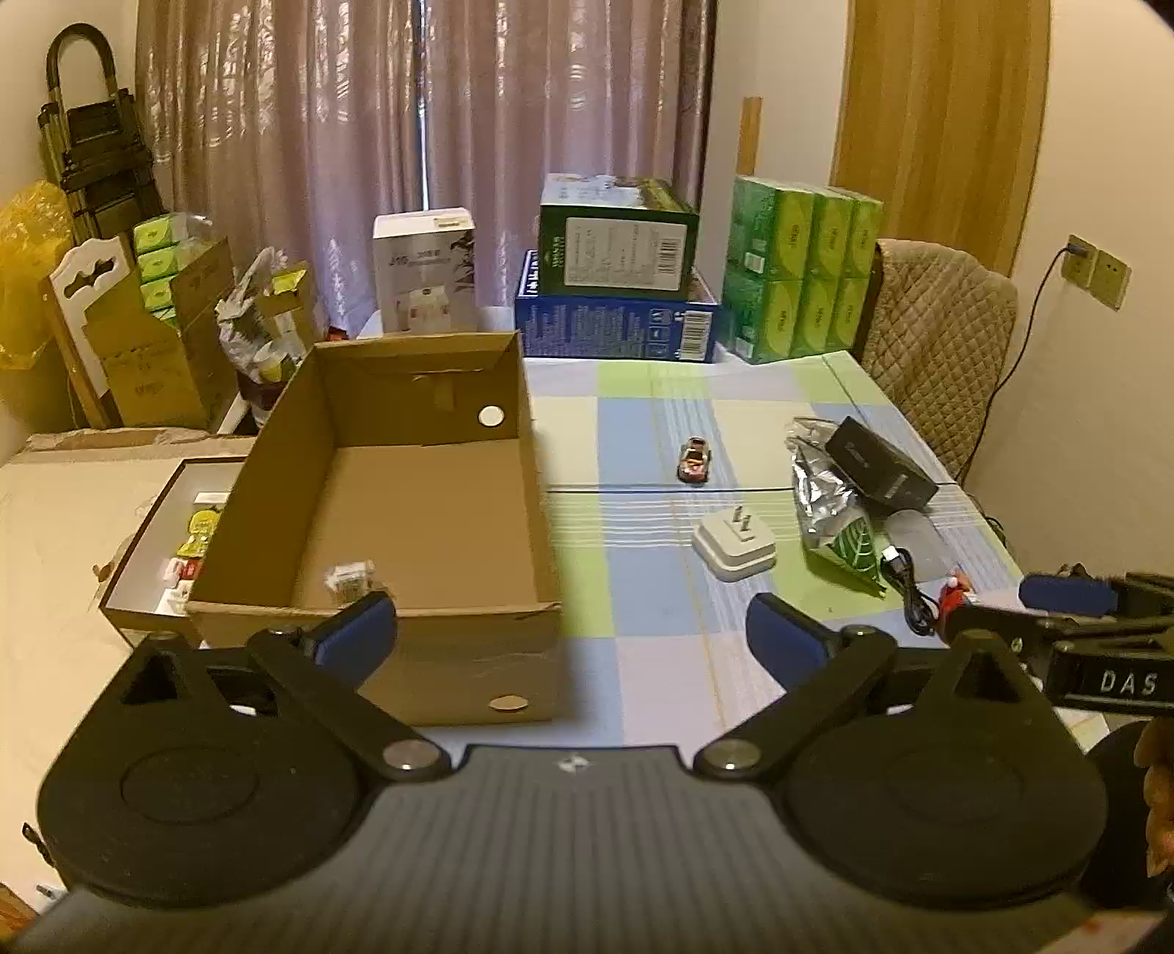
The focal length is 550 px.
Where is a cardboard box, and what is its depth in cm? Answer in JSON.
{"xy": [560, 326], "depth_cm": 72.3}
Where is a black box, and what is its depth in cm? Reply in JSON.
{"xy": [882, 472], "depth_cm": 45.2}
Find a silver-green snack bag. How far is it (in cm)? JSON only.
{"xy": [833, 521], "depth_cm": 46.1}
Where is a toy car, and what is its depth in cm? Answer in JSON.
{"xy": [695, 452], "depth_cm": 56.7}
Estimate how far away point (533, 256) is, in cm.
82.6
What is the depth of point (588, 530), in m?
0.499
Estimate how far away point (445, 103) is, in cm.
132.1
